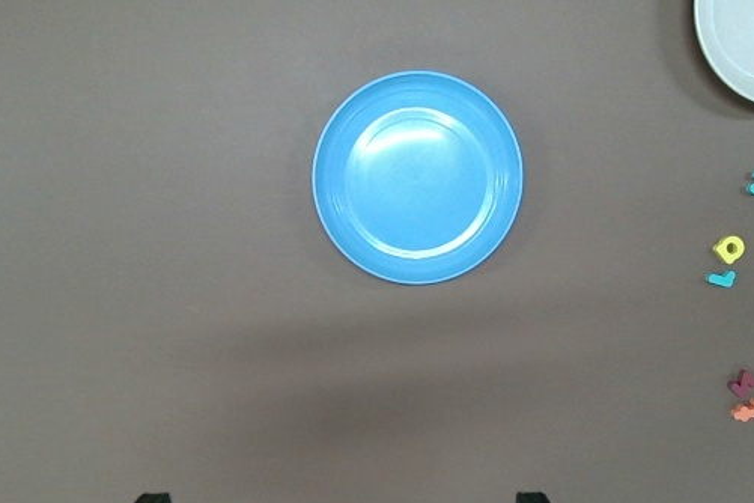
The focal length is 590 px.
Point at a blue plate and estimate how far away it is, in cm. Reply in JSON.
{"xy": [416, 178], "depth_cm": 56.5}
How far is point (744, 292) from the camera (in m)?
0.594
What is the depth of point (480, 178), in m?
0.564
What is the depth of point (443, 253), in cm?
57.2
